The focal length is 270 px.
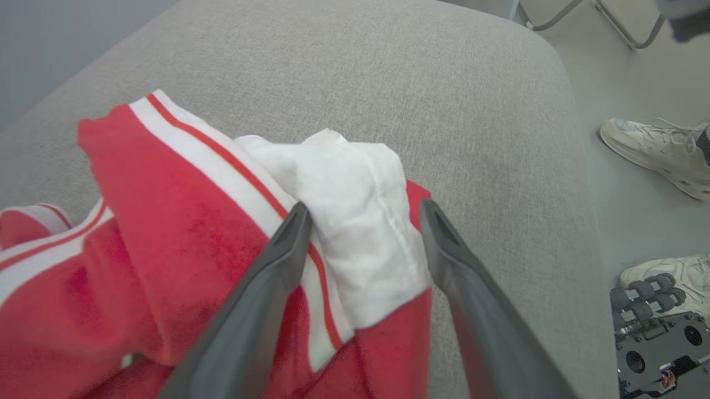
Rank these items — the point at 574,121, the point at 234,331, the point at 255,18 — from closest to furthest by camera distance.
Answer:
the point at 234,331 < the point at 574,121 < the point at 255,18

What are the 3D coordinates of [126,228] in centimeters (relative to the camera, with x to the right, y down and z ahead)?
(-7.1, 1.2, 8.2)

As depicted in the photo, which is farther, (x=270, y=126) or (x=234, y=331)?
(x=270, y=126)

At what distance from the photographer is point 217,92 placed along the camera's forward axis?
0.710 feet

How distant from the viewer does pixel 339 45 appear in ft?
0.89

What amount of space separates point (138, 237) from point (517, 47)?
35.7 cm

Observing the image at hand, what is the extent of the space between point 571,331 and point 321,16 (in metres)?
0.36

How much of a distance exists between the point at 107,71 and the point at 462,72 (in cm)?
33.1

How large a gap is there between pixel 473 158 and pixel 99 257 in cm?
21.3

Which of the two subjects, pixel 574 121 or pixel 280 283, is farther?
pixel 574 121

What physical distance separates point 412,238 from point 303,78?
0.18 meters

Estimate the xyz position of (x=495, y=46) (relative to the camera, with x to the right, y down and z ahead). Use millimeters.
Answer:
(151, -153, 283)

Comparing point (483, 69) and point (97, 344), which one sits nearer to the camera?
point (97, 344)

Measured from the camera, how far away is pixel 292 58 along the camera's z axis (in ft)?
0.82

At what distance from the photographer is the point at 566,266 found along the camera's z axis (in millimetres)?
169

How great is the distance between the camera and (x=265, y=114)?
0.20 meters

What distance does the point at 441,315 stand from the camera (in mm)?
139

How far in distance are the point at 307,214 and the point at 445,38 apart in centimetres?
28.3

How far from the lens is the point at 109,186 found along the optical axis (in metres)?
0.09

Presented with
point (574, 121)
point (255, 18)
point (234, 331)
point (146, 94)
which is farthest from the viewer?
point (255, 18)

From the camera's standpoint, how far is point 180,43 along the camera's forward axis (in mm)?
262

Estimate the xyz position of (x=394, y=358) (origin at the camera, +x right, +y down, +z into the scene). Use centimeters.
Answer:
(1.6, 6.5, 10.3)

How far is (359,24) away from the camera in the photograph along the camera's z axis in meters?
0.30
